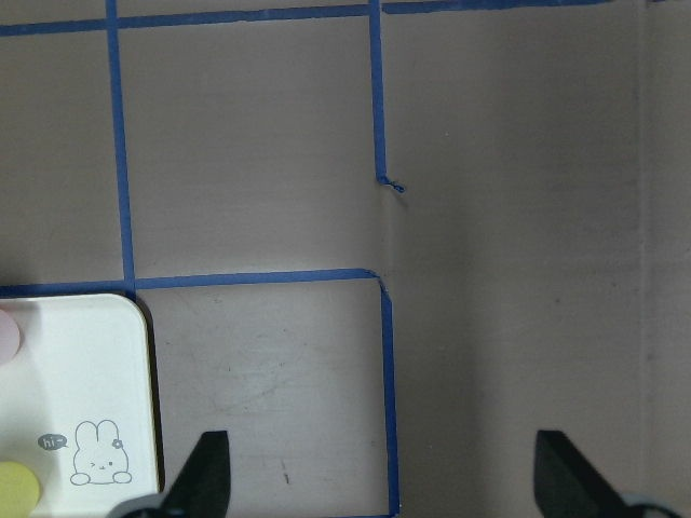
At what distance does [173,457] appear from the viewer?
1.583ft

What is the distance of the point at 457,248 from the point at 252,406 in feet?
0.805

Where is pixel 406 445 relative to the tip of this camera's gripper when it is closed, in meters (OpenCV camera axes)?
(0.043, 0.119, 0.319)

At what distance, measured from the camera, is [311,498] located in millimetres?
483

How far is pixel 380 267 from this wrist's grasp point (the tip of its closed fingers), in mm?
314

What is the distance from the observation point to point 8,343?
454 mm

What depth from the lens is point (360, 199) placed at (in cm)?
46.5

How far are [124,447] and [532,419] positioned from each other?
39.2cm

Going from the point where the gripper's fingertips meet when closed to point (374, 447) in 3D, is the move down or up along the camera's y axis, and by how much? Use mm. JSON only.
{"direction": "down", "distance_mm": 121}

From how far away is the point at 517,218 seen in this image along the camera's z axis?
0.465 metres

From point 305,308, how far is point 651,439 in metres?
0.354

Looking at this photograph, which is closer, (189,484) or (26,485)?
(189,484)

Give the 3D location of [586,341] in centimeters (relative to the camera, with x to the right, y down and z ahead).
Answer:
(22.5, 7.6, 47.1)

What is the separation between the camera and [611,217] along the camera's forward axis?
0.464m

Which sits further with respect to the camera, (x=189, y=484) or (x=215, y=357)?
(x=215, y=357)

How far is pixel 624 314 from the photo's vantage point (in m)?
0.470

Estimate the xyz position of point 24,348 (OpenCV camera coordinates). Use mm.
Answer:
(-309, 83, 476)

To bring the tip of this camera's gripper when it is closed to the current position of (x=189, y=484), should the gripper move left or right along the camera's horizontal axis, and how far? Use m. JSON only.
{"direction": "left", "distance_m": 0.049}

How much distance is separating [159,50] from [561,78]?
0.370 meters

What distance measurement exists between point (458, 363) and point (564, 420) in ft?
0.378

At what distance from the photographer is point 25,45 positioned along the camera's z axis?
1.510 feet

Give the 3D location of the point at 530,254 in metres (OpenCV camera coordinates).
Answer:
(0.170, -0.007, 0.467)

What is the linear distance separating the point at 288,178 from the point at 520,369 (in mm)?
283

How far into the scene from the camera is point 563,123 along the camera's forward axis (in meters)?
0.460
